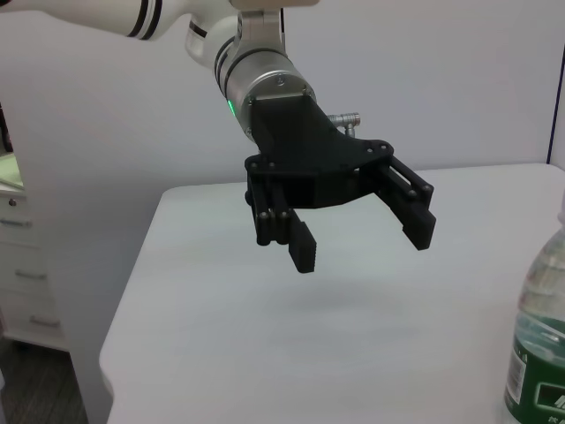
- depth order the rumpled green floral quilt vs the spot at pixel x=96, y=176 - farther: Not in frame.
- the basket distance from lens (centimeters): No basket visible.
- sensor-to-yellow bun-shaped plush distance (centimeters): No yellow bun-shaped plush in view.
